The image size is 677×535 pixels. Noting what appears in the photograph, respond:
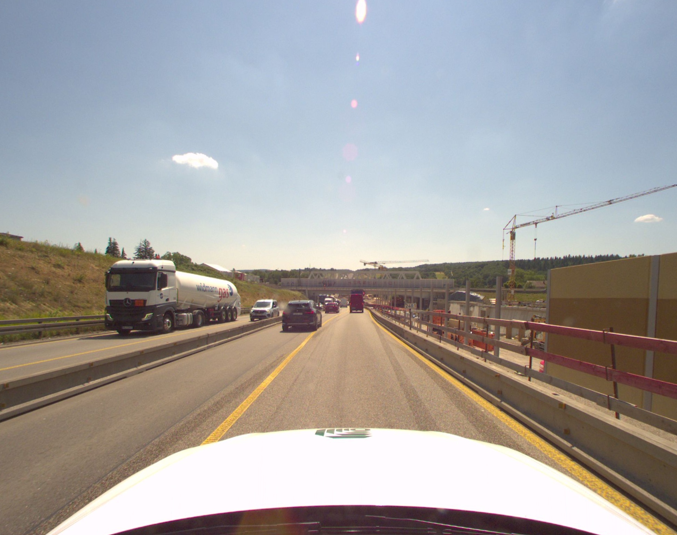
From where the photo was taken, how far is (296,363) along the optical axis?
26.3ft

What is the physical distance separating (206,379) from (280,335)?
873 cm

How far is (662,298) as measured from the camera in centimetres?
943

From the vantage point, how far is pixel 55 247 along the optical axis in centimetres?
2898

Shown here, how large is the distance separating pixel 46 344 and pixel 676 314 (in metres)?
20.9

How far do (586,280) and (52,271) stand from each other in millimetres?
32927

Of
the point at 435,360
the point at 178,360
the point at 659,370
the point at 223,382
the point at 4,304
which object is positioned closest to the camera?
the point at 223,382

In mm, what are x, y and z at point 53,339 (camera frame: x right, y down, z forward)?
(-12120, 3032, 14087)

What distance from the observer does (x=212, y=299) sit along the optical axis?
75.9 feet

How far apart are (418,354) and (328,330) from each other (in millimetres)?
8444

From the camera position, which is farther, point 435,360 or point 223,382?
point 435,360

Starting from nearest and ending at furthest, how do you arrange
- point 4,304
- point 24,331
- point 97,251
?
point 24,331 → point 4,304 → point 97,251

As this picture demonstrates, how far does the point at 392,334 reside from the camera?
1527 centimetres

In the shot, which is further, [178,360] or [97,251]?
[97,251]

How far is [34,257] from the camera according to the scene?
25273 mm

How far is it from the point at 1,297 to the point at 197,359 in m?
17.3

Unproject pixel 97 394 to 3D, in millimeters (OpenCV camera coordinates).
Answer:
(-4084, 2129, 5530)

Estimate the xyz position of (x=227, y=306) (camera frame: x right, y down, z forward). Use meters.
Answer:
(-9.03, 3.15, 27.24)

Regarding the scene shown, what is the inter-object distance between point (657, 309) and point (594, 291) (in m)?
2.48

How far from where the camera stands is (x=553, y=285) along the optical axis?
568 inches

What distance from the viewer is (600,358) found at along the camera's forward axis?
37.8 ft

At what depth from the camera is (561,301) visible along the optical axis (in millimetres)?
13841
